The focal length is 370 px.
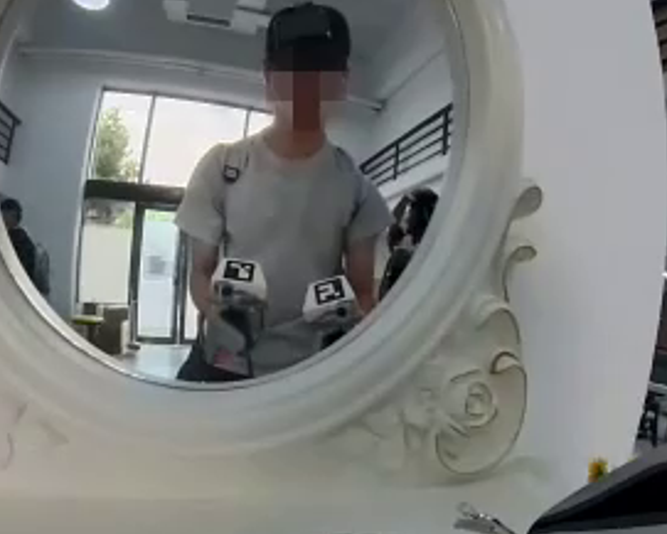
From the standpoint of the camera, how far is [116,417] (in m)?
0.241

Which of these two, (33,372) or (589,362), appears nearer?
(33,372)

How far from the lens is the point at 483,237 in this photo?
33.3 centimetres

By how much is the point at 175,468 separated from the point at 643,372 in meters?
0.672

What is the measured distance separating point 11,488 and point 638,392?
31.98 inches

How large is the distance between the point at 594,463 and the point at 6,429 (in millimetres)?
578

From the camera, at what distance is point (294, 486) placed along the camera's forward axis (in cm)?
28.6

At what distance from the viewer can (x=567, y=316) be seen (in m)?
0.411

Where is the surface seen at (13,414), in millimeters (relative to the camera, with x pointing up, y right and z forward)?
(-101, -256, 226)

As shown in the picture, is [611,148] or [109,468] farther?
[611,148]

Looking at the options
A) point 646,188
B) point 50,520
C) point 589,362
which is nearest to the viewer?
point 50,520

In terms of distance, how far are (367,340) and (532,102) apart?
345 mm

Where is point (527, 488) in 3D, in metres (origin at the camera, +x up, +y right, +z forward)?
(-0.233, 0.215, 0.324)

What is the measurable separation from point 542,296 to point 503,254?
0.333ft

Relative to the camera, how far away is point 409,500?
0.969ft

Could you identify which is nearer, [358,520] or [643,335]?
[358,520]

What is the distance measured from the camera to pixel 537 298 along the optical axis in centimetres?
39.3

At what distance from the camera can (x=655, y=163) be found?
505 millimetres

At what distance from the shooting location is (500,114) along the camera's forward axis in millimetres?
348

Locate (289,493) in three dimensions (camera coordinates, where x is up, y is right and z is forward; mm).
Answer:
(-196, -41, 283)

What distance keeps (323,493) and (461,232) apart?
10.58 inches

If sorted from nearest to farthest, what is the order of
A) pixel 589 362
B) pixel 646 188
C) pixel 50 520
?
pixel 50 520 → pixel 589 362 → pixel 646 188

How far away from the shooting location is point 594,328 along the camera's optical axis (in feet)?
1.412
